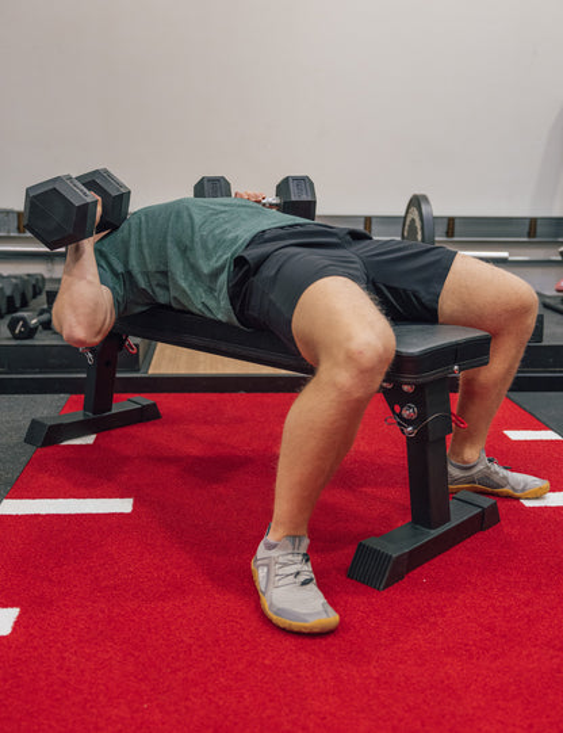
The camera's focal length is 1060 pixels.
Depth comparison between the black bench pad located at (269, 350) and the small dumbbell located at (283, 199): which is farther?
Looks like the small dumbbell.
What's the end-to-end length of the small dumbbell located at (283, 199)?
It measures roughly 1.1 feet.
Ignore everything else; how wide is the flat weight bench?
Approximately 1.5 feet.
